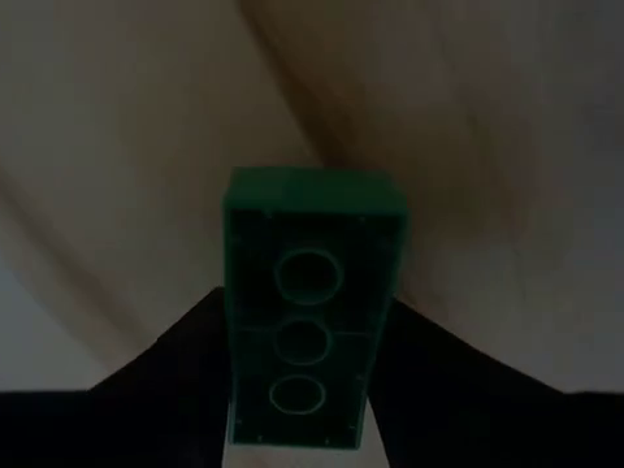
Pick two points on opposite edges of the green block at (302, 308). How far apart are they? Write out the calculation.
Real size ≈ 3.0 cm
Opposite edges: (226, 308), (388, 308)
Size in the image = 388 - 226 = 162 px
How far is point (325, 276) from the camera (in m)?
0.074
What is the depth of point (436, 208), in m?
0.103
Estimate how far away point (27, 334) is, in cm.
13.1
